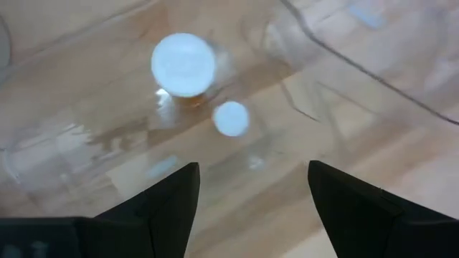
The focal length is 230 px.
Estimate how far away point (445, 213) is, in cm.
30.2
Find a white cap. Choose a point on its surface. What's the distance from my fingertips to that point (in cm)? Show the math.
Where the fingertips would meet: pixel (253, 171), depth ≈ 11.0 cm
White cap: pixel (183, 56), depth ≈ 16.2 cm
Forward = object depth - fingertip depth = 16.2 - 11.0 = 5.2 cm
Right of the fingertips ≈ -4.3 cm
Down from the fingertips ≈ -7.2 cm
Straight-line distance = √(forward² + right² + down²) = √(5.2² + (-4.3)² + (-7.2)²) = 9.9 cm
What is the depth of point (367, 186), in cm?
7.6
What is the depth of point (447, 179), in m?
0.30
